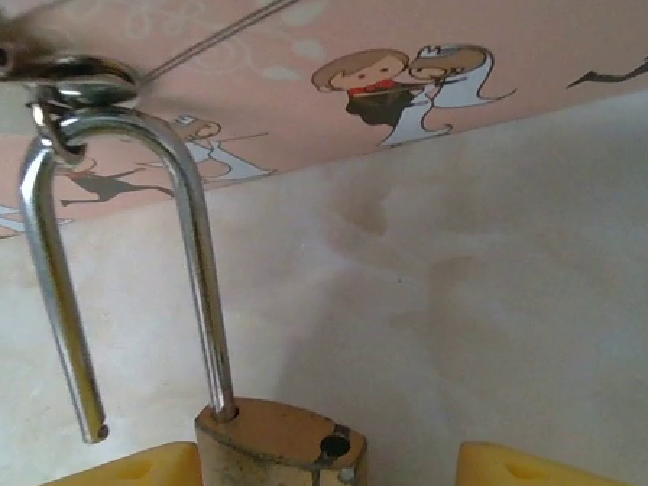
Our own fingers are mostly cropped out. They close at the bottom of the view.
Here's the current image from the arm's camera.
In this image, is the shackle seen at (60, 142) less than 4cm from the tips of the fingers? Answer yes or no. No.
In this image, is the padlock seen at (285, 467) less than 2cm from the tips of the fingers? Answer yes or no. Yes.
